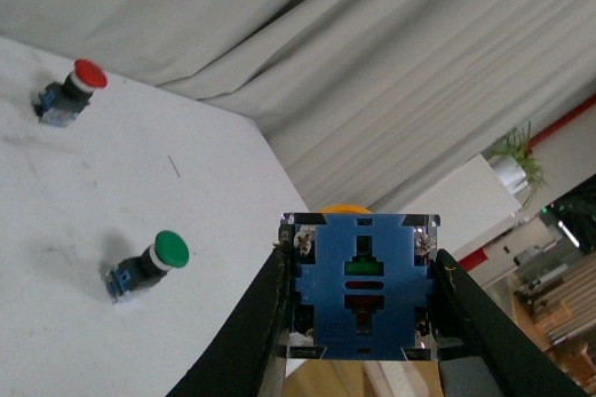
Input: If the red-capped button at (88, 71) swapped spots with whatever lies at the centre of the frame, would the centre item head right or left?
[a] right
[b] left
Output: [b] left
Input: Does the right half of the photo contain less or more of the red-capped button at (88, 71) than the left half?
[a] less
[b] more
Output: [a] less
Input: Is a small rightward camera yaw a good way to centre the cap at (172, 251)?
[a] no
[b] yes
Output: [a] no
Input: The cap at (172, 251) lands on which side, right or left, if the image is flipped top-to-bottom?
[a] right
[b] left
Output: [b] left
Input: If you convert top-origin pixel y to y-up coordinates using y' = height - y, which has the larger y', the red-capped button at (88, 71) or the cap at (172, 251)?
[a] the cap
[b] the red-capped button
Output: [b] the red-capped button
